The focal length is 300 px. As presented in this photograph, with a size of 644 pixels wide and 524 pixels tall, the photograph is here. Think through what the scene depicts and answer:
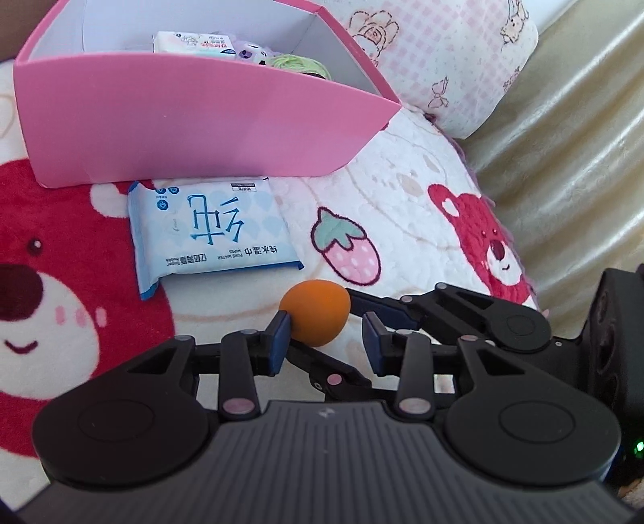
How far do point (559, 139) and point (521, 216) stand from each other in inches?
10.41

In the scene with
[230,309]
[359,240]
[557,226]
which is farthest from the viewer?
[557,226]

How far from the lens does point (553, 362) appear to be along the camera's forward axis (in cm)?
11.5

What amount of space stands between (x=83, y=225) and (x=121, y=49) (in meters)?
0.24

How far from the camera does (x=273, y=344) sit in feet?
0.35

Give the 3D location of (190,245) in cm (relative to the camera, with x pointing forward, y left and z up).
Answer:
(17.8, 8.5, 0.2)

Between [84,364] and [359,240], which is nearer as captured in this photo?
[84,364]

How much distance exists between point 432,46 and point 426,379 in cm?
54.4

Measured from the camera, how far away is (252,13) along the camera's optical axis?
26.6cm

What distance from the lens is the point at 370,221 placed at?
1.001 feet

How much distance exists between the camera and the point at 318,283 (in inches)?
6.77

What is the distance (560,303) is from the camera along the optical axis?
598mm

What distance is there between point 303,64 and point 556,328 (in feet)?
2.78

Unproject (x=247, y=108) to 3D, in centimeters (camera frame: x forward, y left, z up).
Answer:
(17.8, 5.0, 9.2)

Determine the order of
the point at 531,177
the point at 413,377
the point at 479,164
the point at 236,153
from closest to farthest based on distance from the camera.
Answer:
the point at 413,377
the point at 236,153
the point at 531,177
the point at 479,164

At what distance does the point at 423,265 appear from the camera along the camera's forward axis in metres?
0.32

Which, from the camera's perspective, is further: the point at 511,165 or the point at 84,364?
the point at 511,165

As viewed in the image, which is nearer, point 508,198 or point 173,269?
point 173,269

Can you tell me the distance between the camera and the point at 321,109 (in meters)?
0.20

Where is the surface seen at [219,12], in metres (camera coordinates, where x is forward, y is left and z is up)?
(0.248, 0.120, 0.269)

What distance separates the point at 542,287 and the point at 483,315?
65.8cm

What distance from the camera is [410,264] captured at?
30.6 cm

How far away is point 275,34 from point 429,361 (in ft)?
1.28
